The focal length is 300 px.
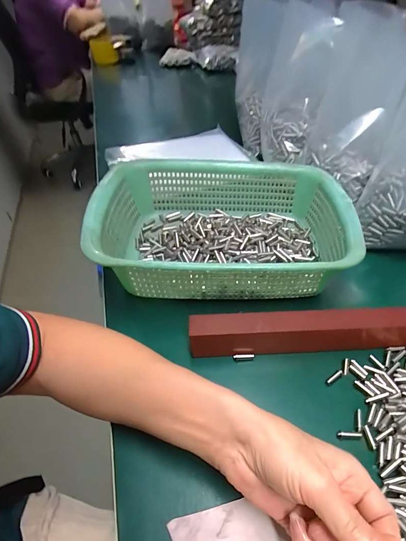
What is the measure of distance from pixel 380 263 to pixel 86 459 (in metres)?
0.557

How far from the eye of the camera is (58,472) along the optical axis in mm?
439

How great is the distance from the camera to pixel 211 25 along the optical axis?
1.271m

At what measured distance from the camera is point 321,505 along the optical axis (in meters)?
0.128

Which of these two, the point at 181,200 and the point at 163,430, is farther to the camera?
the point at 181,200

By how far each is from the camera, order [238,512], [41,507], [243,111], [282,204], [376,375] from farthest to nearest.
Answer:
[243,111] > [282,204] > [41,507] > [376,375] > [238,512]

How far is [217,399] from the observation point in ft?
0.623

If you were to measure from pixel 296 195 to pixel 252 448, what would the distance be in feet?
1.285

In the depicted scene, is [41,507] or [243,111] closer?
[41,507]

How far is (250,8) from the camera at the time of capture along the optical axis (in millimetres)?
620

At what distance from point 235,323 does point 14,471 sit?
42.0cm

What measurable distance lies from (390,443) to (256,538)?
0.135 m

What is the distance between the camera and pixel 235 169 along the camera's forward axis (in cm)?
46.0

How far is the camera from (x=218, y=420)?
0.180m

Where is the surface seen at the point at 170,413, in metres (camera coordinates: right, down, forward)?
(-0.022, 0.104, 0.199)

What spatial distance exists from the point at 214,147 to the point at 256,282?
43.2 cm

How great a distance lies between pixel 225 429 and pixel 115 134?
32.87 inches

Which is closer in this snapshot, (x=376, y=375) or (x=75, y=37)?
(x=376, y=375)

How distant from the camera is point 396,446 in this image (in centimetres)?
20.1

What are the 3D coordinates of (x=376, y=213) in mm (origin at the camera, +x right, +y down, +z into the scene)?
(237, -70, 397)

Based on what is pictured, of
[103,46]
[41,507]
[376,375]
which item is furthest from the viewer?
[103,46]

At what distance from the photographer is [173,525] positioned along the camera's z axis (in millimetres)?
179

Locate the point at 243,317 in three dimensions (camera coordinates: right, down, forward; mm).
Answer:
(43, 51, 287)
